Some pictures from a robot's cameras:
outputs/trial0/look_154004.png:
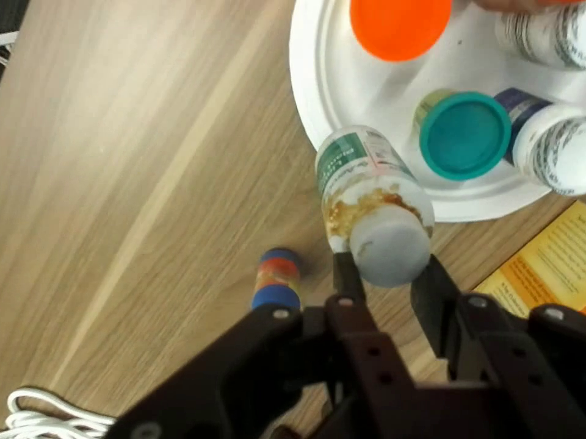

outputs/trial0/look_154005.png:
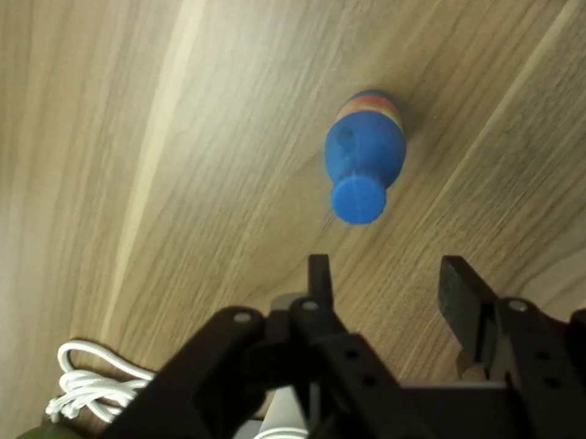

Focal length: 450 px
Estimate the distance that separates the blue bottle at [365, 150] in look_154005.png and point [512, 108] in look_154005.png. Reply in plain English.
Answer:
roughly 4.2 in
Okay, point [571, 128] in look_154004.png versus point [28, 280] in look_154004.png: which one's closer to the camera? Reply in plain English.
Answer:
Looks like point [571, 128] in look_154004.png.
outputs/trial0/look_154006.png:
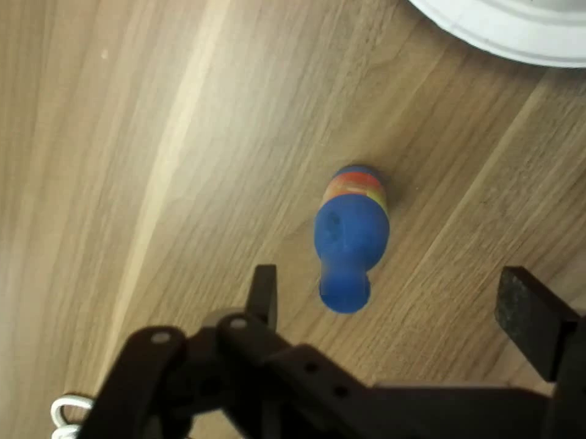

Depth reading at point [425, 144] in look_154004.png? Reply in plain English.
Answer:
Depth: 10.1 in.
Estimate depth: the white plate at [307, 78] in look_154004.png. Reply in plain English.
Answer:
Estimated at 11.0 in.
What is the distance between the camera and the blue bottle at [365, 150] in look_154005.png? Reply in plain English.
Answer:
Depth: 6.2 in.
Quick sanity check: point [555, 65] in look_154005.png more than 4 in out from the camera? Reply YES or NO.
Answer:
YES
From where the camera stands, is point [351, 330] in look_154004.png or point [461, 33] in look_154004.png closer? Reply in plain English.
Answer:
Point [351, 330] in look_154004.png.
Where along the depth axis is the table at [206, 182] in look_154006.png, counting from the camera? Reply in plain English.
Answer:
Roughly 10.4 in from the viewpoint.
